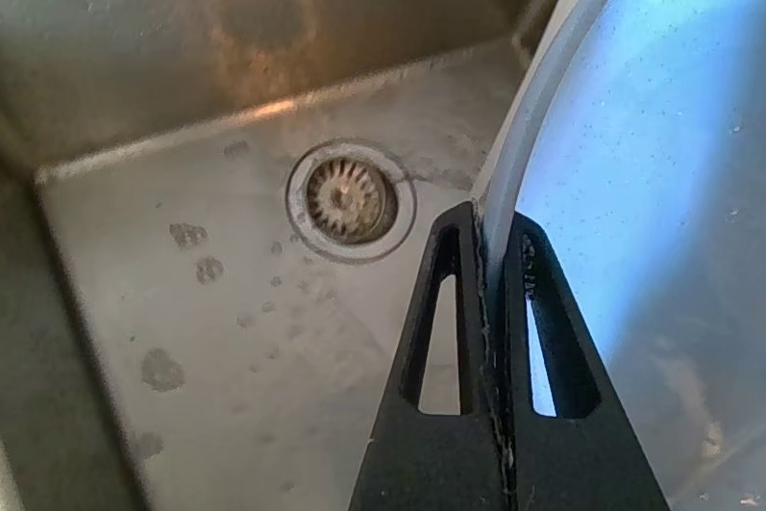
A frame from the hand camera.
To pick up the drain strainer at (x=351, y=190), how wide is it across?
Something like 12 centimeters.
